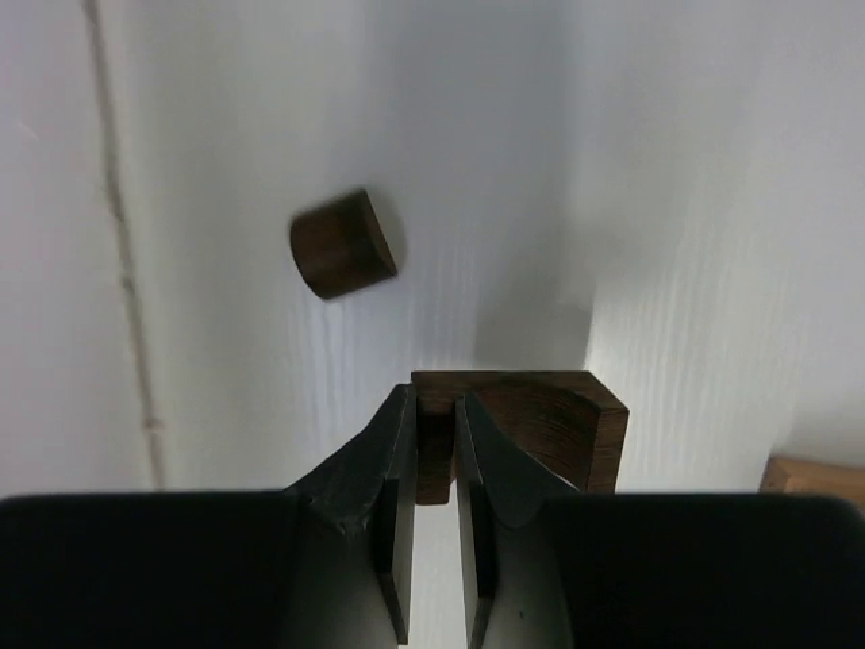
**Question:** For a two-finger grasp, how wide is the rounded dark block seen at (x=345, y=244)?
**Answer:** 3.3 centimeters

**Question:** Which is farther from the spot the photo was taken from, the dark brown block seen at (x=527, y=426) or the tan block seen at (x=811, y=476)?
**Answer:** the tan block

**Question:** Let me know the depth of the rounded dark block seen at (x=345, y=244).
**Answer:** 18.7 centimeters

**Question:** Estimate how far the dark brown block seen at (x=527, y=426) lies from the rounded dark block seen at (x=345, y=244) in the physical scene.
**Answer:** 8.8 centimeters

